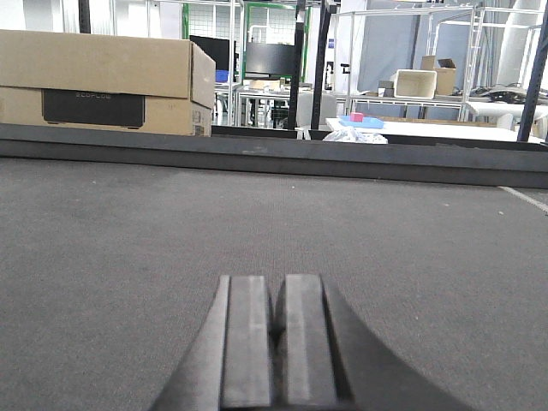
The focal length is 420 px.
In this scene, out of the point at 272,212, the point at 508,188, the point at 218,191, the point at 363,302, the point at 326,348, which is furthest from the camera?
the point at 508,188

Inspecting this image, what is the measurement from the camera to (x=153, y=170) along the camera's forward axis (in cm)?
94.4

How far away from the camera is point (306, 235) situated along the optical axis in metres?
0.62

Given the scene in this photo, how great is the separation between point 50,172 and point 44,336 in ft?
1.98

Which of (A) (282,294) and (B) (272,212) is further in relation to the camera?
(B) (272,212)

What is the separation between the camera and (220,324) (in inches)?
3.76

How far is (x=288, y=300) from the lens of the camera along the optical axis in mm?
102

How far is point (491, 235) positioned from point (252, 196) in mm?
403

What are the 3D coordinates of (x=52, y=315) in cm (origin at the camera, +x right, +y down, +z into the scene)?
(-20.5, 11.5, 40.3)

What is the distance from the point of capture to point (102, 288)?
45.3 cm

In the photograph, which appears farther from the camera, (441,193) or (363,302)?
(441,193)

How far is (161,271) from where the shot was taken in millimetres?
495

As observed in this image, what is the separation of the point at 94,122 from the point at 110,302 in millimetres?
675

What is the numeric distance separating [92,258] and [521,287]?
51.3 centimetres

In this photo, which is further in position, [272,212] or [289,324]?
[272,212]

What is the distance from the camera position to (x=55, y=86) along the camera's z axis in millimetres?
976

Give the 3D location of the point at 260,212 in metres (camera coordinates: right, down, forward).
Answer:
(-0.019, 0.034, 0.711)

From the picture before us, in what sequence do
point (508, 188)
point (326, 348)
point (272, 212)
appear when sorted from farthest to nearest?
point (508, 188) > point (272, 212) > point (326, 348)

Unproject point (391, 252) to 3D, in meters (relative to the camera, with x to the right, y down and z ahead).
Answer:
(0.163, 0.082, 0.581)

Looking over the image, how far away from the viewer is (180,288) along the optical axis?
0.46 metres

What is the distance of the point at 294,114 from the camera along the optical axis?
6.201ft

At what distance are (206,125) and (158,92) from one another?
0.19 meters

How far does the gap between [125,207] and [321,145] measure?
1.486ft
